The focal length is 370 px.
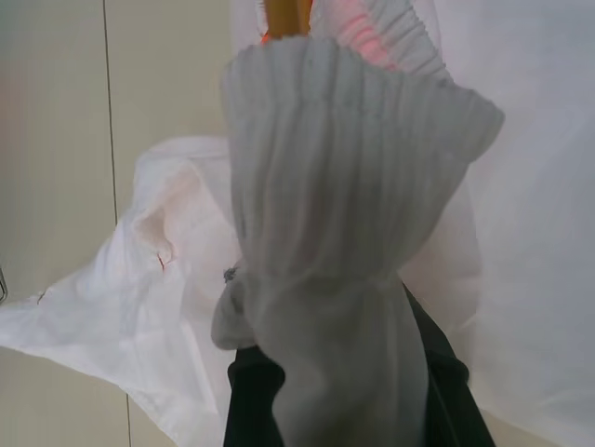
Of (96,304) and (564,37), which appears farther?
(96,304)

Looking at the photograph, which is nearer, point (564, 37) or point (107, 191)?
point (564, 37)

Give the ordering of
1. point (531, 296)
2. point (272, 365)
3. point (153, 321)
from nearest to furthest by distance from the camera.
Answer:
point (272, 365) → point (531, 296) → point (153, 321)

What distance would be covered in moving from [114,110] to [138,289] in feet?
0.492

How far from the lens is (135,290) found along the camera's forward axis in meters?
0.228

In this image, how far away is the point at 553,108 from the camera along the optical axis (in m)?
0.151

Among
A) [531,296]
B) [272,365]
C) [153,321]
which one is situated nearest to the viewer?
[272,365]

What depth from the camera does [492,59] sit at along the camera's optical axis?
0.161 meters

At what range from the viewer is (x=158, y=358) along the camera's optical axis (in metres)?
0.219

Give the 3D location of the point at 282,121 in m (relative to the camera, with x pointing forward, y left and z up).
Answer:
(0.069, 0.003, 0.020)

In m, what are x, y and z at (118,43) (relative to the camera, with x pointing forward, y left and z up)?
(0.299, 0.147, 0.152)

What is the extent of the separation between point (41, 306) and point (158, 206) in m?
0.141

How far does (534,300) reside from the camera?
0.147m

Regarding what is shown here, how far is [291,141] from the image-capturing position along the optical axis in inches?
2.75

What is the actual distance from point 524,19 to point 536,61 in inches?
0.82

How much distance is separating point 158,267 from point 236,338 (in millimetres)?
164

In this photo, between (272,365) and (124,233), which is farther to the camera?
(124,233)

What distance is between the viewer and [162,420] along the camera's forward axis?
219 millimetres

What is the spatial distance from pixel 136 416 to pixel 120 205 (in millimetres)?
140

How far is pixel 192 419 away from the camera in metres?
0.209

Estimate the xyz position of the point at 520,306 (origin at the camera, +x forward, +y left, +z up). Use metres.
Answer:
(0.149, -0.091, -0.033)

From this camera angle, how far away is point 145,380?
226 mm

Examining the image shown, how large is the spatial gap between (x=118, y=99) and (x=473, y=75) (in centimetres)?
25.3
